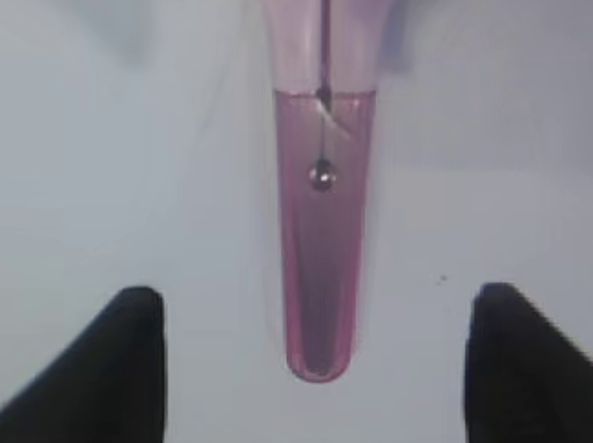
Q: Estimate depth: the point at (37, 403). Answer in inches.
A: 3.6 in
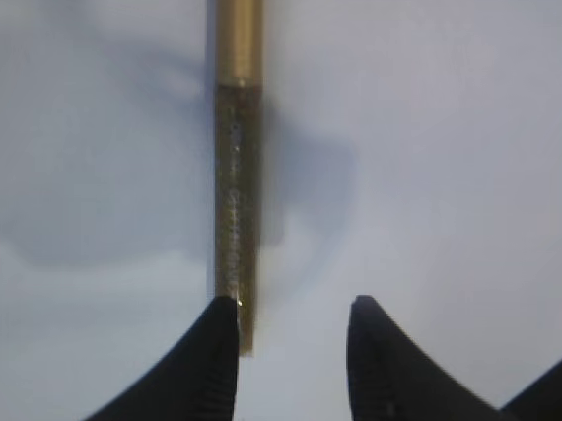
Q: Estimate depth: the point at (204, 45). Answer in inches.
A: 5.5 in
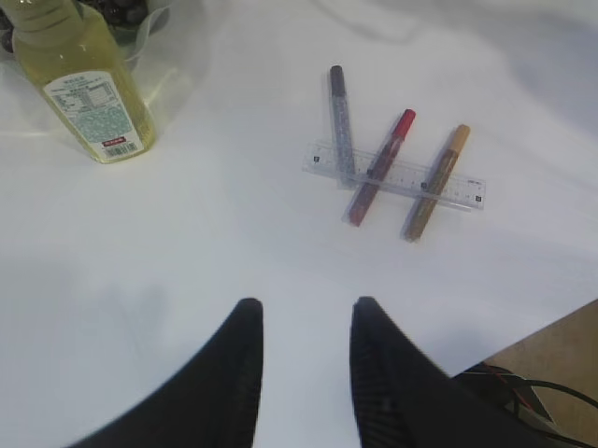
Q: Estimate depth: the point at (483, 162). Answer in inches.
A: 17.6 in
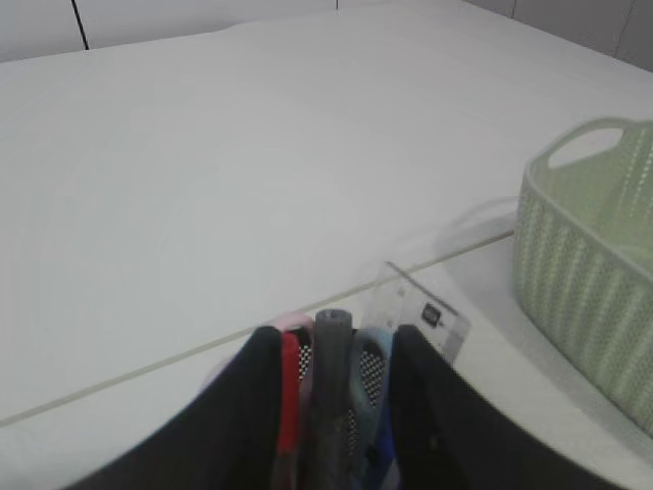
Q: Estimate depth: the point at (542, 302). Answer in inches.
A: 11.4 in
